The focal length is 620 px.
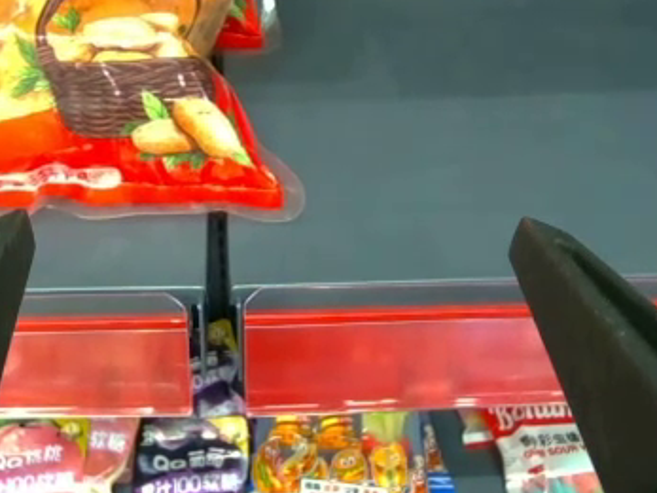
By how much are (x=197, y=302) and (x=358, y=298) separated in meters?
0.07

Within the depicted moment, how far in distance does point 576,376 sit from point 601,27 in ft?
1.29

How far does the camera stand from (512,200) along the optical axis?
12.77 inches

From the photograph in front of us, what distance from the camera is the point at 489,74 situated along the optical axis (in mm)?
399

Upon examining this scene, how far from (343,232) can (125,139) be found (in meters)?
0.12

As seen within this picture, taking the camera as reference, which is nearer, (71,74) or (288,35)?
(71,74)

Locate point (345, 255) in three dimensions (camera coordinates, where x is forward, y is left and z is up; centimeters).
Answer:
(29.6, -0.7, -0.4)

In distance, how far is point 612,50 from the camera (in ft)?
1.39

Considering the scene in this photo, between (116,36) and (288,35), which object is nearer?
(116,36)

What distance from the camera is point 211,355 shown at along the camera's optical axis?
0.960 feet

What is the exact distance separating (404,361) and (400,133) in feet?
0.43

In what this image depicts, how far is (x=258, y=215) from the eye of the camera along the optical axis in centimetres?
30.9

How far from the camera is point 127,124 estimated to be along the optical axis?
0.29m

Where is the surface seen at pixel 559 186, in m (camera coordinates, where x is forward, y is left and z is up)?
(0.332, -0.114, 0.030)

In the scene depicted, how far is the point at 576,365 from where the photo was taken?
0.11 meters

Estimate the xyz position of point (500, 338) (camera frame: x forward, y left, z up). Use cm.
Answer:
(29.6, -7.7, -4.2)

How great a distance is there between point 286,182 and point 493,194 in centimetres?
10.4

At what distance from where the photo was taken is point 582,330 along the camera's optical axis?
11.2cm

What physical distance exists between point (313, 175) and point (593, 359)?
0.771ft

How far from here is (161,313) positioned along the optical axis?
27.8 centimetres
